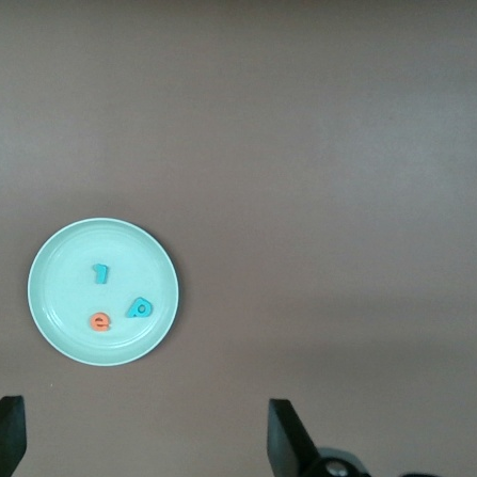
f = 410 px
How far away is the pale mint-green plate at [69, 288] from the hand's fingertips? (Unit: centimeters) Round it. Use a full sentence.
The straight-line distance between the gripper tips and the pale mint-green plate at [69, 288] is 42 centimetres.
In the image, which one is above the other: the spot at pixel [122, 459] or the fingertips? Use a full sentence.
The fingertips appear above the spot at pixel [122, 459] in the image.
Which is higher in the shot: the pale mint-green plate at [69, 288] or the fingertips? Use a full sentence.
In the shot, the pale mint-green plate at [69, 288] appears higher than the fingertips.
